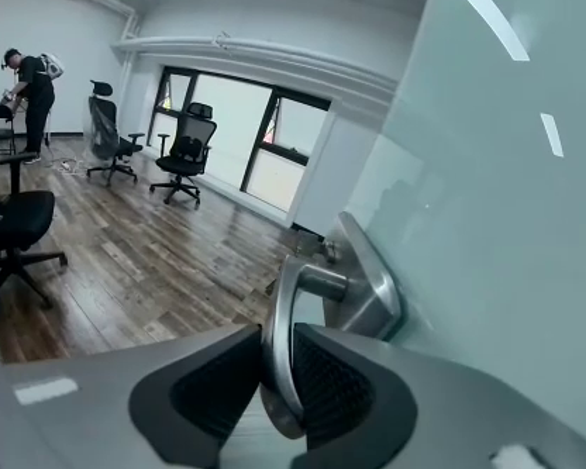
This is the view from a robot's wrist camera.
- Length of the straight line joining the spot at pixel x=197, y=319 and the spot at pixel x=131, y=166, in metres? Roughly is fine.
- 2.46 metres
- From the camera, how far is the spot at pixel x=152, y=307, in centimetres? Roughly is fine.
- 103 centimetres
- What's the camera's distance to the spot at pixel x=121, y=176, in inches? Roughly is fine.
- 79 inches
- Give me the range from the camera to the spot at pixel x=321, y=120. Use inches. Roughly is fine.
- 89 inches
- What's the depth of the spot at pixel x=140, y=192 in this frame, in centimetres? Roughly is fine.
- 194 centimetres
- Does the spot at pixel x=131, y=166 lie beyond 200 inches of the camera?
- nope
